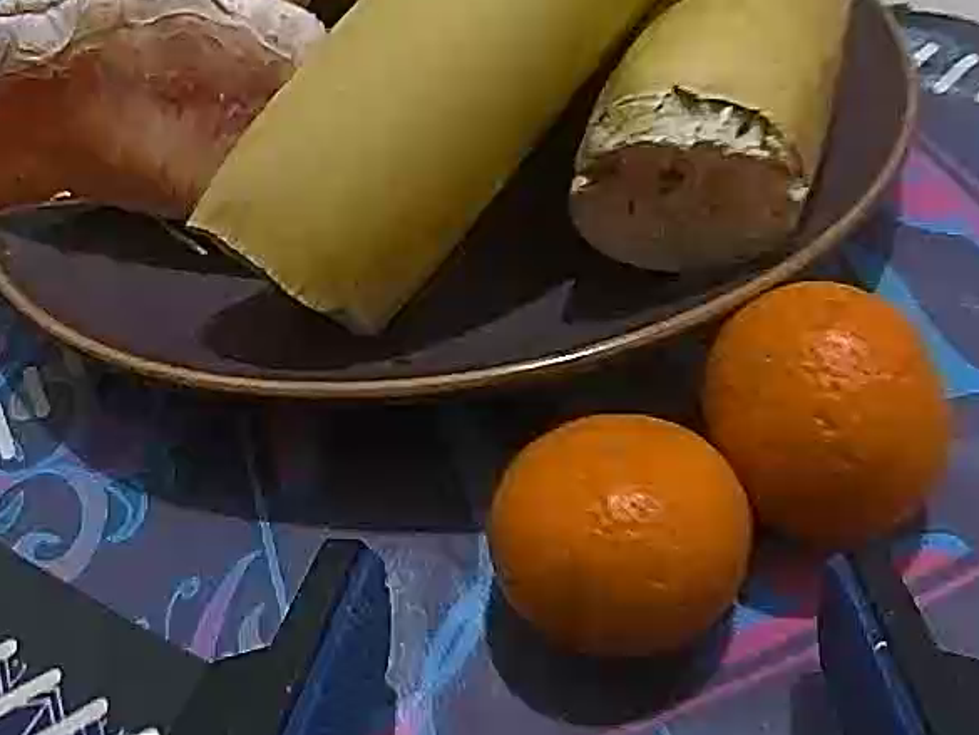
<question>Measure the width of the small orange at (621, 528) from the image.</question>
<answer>About 32 millimeters</answer>
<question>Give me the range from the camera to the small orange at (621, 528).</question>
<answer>About 120 millimeters</answer>
